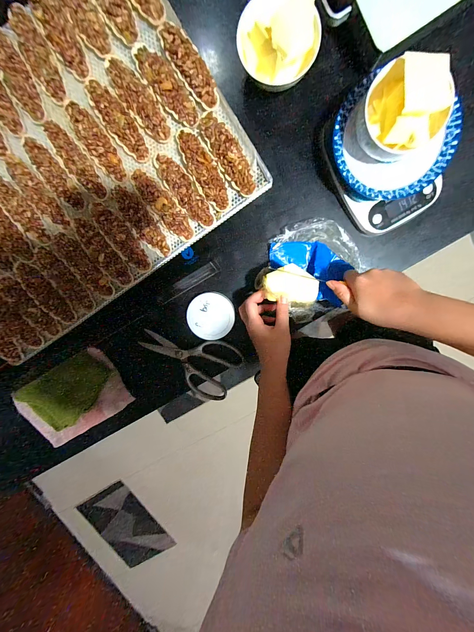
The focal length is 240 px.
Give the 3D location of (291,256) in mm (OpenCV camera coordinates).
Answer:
(97, -107, 436)

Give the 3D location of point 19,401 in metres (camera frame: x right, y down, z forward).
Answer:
(-0.453, 0.178, 0.509)

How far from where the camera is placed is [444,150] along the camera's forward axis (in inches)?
14.08

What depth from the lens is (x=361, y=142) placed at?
351mm

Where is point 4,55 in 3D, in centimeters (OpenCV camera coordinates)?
(-26.9, -30.1, 28.2)

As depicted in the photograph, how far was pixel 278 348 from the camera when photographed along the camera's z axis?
39.9 centimetres

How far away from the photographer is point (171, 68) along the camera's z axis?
28.0 centimetres

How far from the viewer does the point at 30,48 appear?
279 mm

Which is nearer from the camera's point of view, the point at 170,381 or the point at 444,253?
the point at 170,381

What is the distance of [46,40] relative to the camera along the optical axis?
0.914ft

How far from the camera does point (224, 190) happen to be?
11.97 inches

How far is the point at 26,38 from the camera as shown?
27.7 cm

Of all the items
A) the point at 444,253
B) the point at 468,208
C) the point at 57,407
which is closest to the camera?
the point at 468,208

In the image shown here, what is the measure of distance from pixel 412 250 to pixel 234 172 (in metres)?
0.344

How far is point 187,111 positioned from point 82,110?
124 millimetres

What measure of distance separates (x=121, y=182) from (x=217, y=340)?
0.951 feet

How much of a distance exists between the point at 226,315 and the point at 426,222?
1.269 feet

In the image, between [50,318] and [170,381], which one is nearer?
[50,318]

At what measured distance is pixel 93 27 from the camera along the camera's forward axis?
0.277 metres

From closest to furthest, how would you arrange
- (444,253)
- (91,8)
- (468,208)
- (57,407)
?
(91,8) < (468,208) < (57,407) < (444,253)

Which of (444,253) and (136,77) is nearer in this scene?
(136,77)

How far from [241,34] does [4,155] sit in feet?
1.180

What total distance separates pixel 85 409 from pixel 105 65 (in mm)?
574
